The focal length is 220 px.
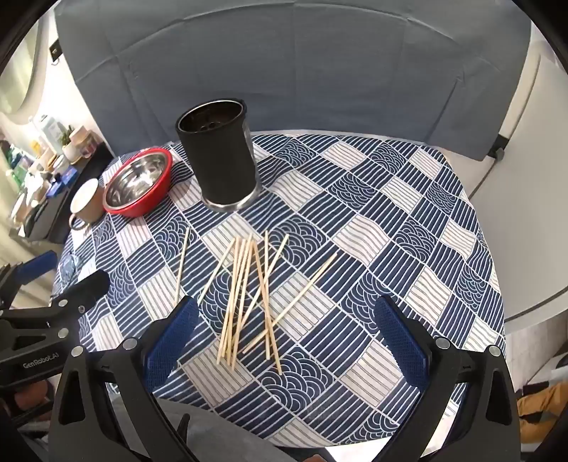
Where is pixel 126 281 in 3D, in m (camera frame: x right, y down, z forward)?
(-0.279, 0.079, 0.309)

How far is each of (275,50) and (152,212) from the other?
1.320 feet

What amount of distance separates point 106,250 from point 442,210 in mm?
694

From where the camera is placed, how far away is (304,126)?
46.5 cm

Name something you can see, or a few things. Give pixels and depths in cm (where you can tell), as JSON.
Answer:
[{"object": "black holder", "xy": [218, 156], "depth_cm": 27.8}, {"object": "wooden chopsticks", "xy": [249, 298], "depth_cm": 29.4}, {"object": "beige mug", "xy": [87, 204]}]

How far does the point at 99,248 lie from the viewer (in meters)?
0.341

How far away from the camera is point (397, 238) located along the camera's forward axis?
1.083 ft

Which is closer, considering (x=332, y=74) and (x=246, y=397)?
(x=246, y=397)

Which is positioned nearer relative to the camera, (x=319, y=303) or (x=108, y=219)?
(x=319, y=303)

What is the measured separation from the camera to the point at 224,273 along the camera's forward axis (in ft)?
1.027

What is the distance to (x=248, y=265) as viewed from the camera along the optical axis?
1.030 feet

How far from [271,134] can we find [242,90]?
5.29 inches

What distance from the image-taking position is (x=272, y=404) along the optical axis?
21.8 cm

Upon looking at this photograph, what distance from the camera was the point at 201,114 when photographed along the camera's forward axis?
0.293m

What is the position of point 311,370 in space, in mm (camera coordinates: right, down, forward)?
(37, 171, 241)

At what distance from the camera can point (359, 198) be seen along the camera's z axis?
377 millimetres

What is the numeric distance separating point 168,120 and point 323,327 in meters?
0.560

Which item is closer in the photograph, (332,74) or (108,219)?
(332,74)
